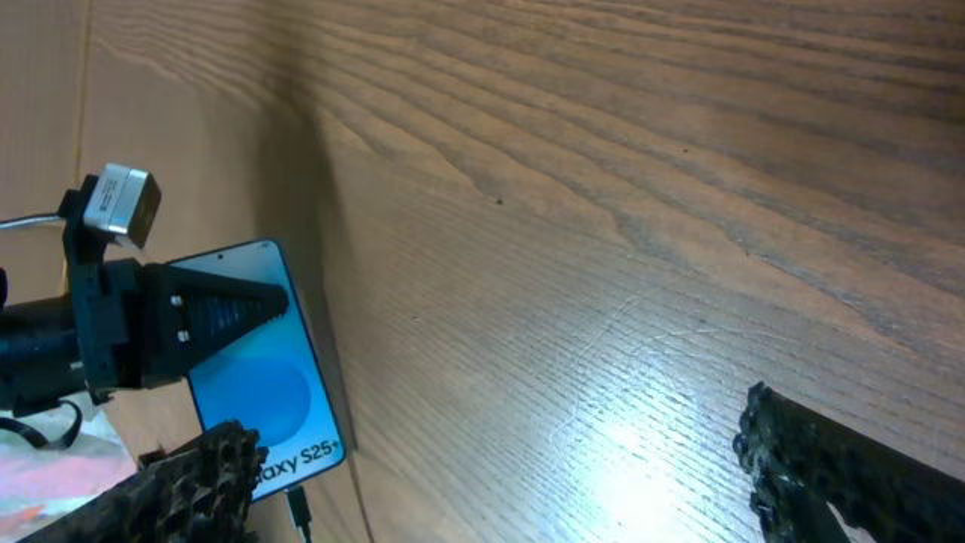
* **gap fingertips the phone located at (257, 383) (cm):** 25.0
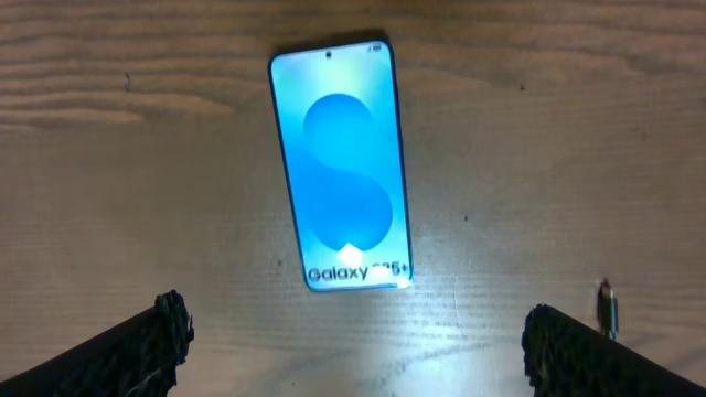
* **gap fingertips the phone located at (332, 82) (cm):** 15.4
